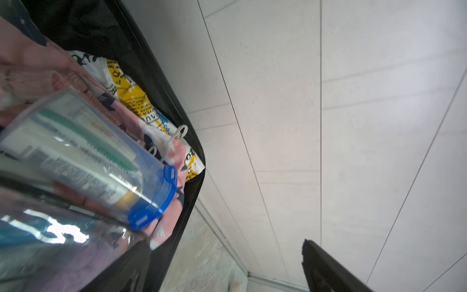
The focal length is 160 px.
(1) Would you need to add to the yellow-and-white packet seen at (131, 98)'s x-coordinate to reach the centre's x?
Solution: yes
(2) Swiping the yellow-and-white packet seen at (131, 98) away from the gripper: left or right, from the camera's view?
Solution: left
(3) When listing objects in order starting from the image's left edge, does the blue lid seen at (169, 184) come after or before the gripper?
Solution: before
